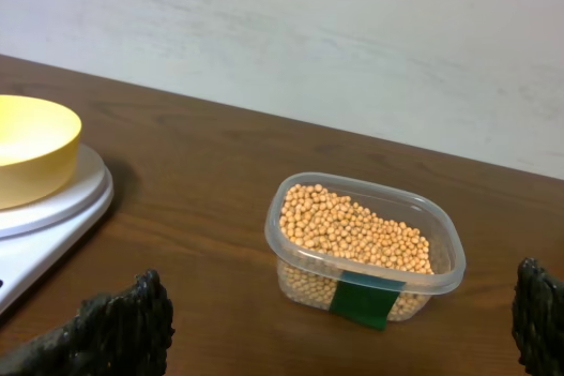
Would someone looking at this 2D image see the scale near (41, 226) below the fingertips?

no

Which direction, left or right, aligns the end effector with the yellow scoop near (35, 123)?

left

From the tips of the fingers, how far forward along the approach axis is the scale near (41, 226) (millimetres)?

151

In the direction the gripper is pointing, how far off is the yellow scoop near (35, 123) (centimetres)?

22.1

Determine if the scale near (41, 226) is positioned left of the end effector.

yes

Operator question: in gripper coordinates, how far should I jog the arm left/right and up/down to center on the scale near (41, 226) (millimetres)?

left by 224 / down by 69

